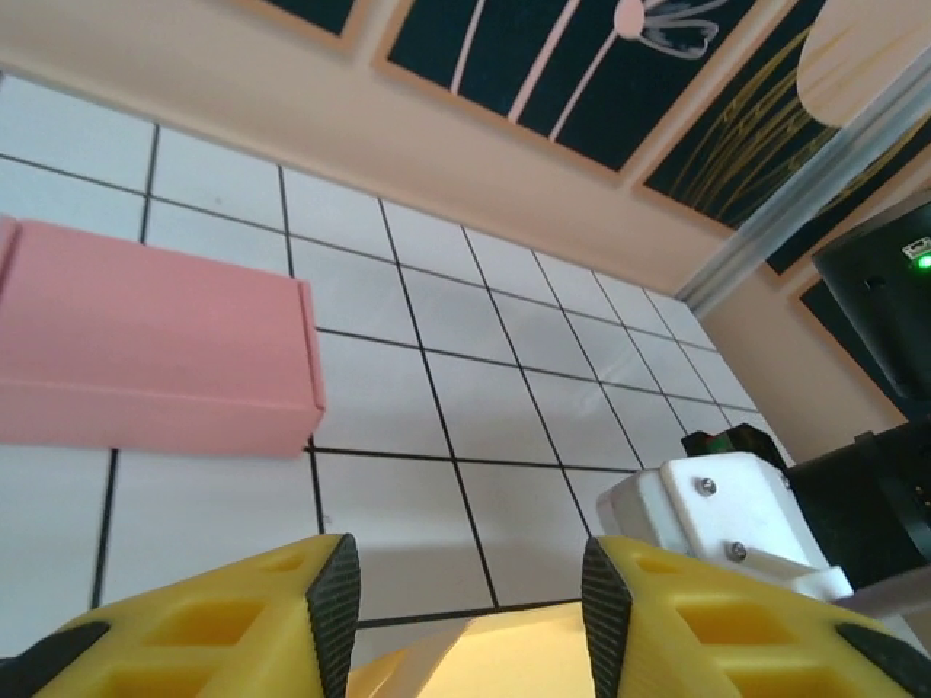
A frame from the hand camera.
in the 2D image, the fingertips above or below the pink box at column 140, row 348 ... below
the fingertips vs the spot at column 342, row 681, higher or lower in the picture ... higher
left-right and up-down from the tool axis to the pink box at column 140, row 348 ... 15 cm left, then 5 cm down
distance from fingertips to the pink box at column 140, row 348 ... 24 cm
